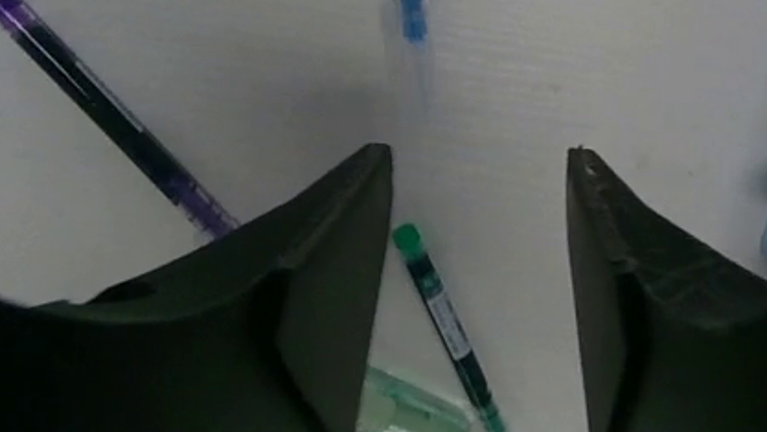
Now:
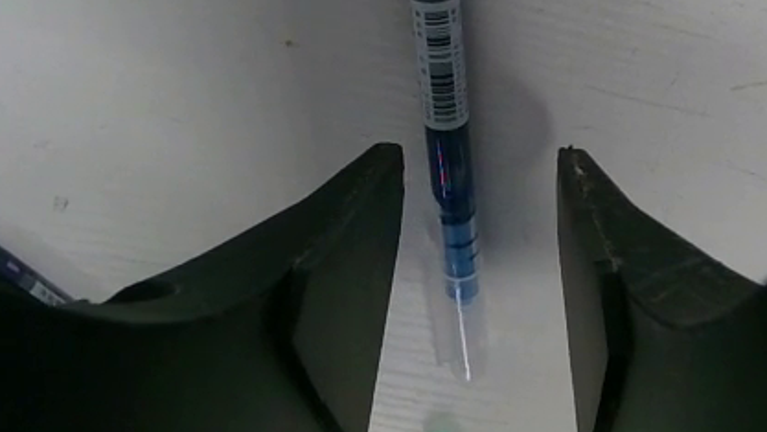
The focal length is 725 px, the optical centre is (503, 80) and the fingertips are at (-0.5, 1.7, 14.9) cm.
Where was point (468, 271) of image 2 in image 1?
[418, 6]
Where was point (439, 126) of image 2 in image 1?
out of view
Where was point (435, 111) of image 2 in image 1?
out of view
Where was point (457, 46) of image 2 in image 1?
out of view
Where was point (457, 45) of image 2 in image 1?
out of view
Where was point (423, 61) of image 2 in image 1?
out of view
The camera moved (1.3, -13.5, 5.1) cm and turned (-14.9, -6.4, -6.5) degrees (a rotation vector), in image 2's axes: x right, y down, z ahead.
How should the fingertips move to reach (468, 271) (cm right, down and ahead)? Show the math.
Match in image 1: (418, 6)
Lens distortion: small
Without the rotation = (418, 6) rotated by (14.9, 6.4, 6.5) degrees = (517, -198)
Shift in y = -198 - 271 = -469 px
Pixels from centre = -198 - 80 = -278 px
Depth = (focal length * move down - pixels from centre * move ahead) / shift = (725 * (-13.5) - (-278) * 5.1) / (-469) = (-9787.5 - (-1417.8)) / (-469) = -8369.7 / (-469) = 17.8 cm
Right of the camera = (x - centre x) * depth / focal length = (468 - 503) * 17.8 / 725 = -0.9 cm
Down from the camera = (y - centre y) * depth / focal length = (271 - 80) * 17.8 / 725 = 4.7 cm
Offset = (right, down, depth) - fingertips = (-0.9, 4.7, 17.8) - (-0.5, 1.7, 14.9) = (-0.4, 3.0, 2.9) cm
Between the fingers? no
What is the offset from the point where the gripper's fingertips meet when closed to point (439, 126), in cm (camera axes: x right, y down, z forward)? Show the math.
Match in image 1: out of view, so can't triangulate
Estimated depth ≈ 15.5 cm
Right of the camera = (x - centre x) * depth / focal length = (439 - 503) * 15.5 / 725 = -1.4 cm
Down from the camera = (y - centre y) * depth / focal length = (126 - 80) * 15.5 / 725 = 1.0 cm
Offset = (right, down, depth) - fingertips = (-1.4, 1.0, 15.5) - (-0.5, 1.7, 14.9) = (-0.9, -0.7, 0.6) cm
Between the fingers? maybe
